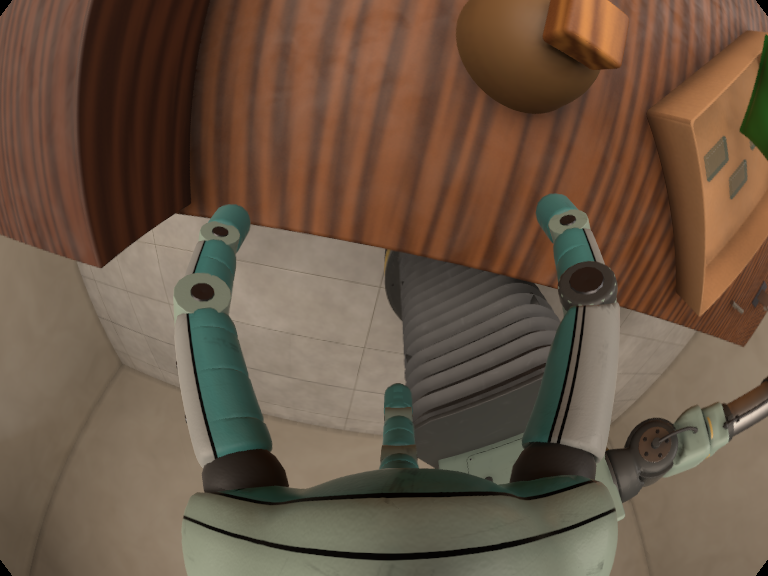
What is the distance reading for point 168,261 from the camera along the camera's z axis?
3.885 feet

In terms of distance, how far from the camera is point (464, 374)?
393mm

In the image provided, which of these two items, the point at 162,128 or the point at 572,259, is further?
the point at 162,128

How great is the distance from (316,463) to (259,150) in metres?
2.087

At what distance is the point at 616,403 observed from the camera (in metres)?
2.001

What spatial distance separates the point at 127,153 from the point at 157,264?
1446 millimetres

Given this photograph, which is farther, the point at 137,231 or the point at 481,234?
the point at 481,234

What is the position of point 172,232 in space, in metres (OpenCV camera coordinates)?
(-1.027, -0.270, 1.092)

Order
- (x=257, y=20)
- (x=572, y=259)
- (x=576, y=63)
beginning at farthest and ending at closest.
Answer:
(x=257, y=20) > (x=576, y=63) > (x=572, y=259)

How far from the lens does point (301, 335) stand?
1.436m

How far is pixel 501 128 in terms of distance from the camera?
242 millimetres

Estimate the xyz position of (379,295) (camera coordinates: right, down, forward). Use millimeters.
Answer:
(-20, 34, 1279)

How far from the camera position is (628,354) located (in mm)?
1566

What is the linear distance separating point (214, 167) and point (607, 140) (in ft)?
1.525

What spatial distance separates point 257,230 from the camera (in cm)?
110.0

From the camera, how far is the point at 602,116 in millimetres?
216

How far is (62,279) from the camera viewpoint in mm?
1044

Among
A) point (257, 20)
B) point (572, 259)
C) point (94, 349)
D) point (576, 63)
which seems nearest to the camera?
point (572, 259)

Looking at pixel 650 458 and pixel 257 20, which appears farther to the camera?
pixel 650 458

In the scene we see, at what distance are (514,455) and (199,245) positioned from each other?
19.01 inches

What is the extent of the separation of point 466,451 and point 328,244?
93.1cm

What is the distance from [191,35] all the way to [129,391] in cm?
274.2

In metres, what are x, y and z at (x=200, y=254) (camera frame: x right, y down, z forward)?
(-0.060, -0.011, 0.079)
